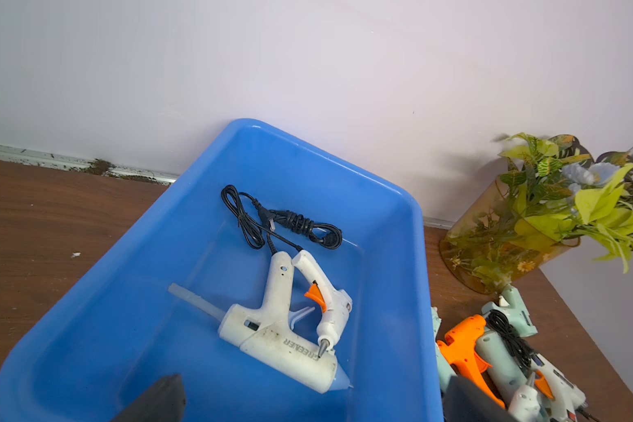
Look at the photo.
Q1. left shift needed to align gripper with the orange glue gun near column 461, row 357? Reply YES or NO.
A1. NO

Q2. How far back from the lens is the orange glue gun near column 461, row 357 (metres)? Tell me briefly.
A2. Estimated at 0.402 m.

Q3. Align with the white glue gun near column 334, row 301: left or right? Tell me briefly.
A3. Pretty sure it's right.

Q4. How far from the camera would you say the white glue gun near column 334, row 301 is (metres)? Tell me briefly.
A4. It's about 0.355 m away.

